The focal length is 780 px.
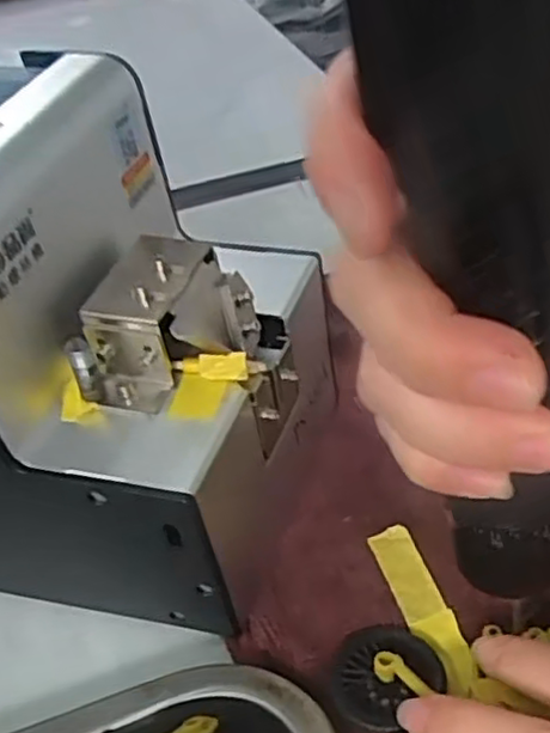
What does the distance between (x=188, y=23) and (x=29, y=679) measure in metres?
0.842

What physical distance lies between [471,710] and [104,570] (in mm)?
129

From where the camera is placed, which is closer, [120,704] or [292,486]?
[120,704]

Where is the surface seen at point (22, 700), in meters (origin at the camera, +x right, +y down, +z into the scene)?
(-0.088, 0.117, 0.271)

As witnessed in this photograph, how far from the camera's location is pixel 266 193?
527mm

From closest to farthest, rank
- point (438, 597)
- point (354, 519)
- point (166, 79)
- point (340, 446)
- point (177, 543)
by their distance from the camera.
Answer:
1. point (177, 543)
2. point (438, 597)
3. point (354, 519)
4. point (340, 446)
5. point (166, 79)

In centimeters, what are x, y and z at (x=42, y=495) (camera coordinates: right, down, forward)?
(-6.9, 4.0, 24.3)

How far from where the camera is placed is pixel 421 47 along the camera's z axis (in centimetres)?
13.8

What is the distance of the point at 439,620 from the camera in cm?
25.9

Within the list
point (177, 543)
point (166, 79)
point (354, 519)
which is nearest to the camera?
point (177, 543)

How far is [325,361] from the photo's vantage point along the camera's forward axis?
333 mm

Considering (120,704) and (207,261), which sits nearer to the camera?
(120,704)

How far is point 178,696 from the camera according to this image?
241mm

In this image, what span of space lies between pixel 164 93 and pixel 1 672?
0.855 metres

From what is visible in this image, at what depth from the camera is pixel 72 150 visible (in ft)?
0.859

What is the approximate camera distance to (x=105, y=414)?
254 millimetres

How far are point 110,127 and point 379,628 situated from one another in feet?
0.609

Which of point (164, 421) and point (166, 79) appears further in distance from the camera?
point (166, 79)

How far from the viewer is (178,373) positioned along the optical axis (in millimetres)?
263

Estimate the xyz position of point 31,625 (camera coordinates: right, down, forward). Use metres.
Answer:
(-0.090, 0.098, 0.292)

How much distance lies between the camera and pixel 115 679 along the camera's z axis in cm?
27.1

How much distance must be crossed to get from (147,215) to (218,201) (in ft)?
0.752

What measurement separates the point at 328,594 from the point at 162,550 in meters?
0.064
